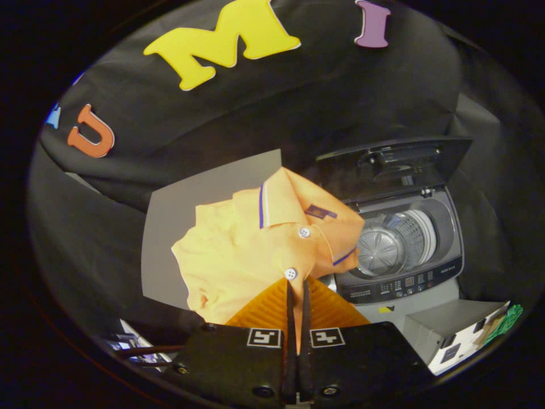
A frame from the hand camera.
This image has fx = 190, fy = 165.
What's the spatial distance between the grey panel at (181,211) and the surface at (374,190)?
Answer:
around 41.8 centimetres
